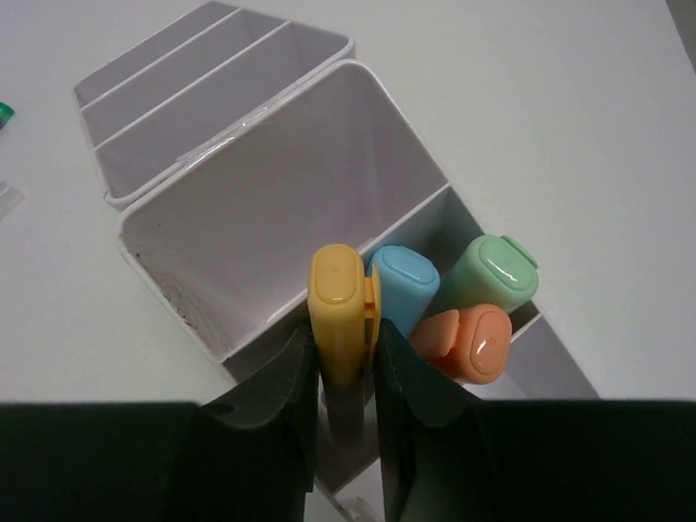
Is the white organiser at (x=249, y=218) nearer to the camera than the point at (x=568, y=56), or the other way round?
white organiser at (x=249, y=218)
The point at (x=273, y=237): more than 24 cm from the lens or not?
no
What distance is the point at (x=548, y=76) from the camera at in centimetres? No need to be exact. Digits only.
29
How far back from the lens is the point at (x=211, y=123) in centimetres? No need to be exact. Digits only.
18
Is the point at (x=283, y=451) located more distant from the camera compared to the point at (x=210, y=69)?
no
